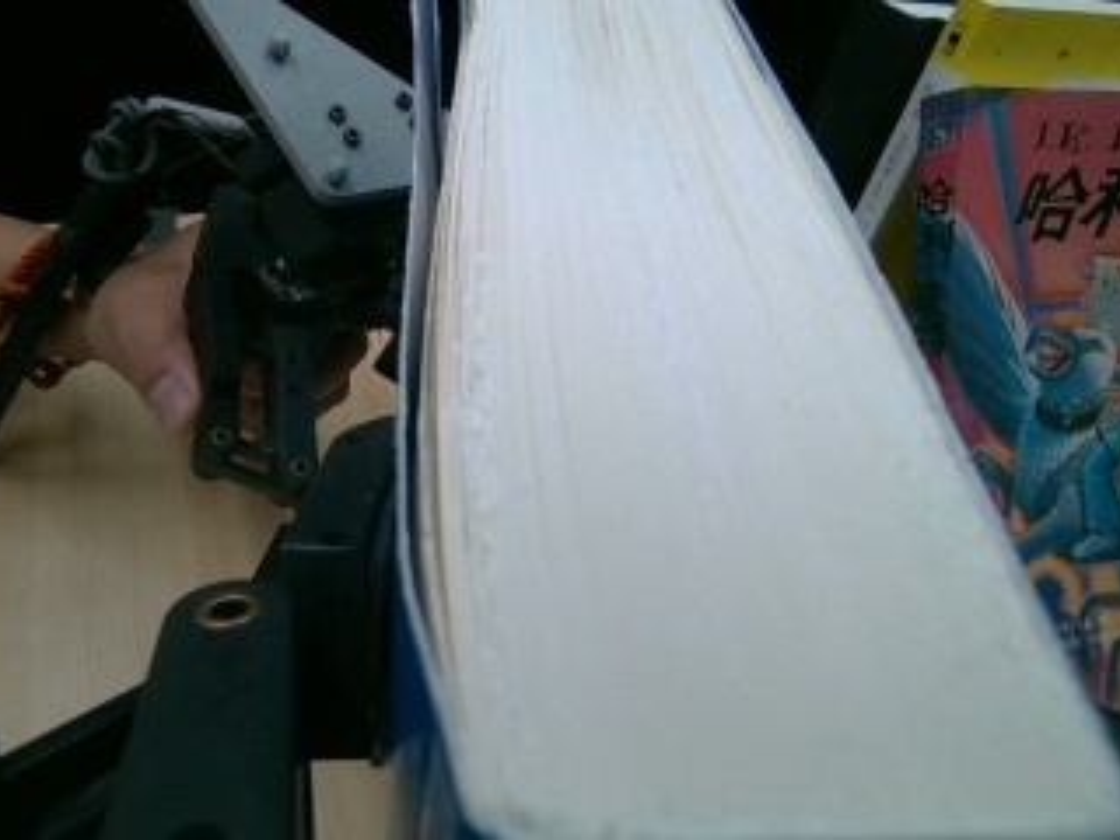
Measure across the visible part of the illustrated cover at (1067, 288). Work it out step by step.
Actual size ≈ 19.6 cm
Edge pixels: (1067, 92), (1067, 642)
Apparent size = 642 − 92 = 550 px
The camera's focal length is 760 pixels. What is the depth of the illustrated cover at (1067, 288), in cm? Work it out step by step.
Distance = focal length × actual size / apparent size = 760 × 19.6 / 550 = 27.1 cm
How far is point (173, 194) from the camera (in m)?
0.265
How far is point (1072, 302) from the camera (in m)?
0.261
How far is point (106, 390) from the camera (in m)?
0.373
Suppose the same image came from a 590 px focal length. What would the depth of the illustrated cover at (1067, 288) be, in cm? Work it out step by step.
Distance = focal length × actual size / apparent size = 590 × 19.6 / 550 = 21.0 cm
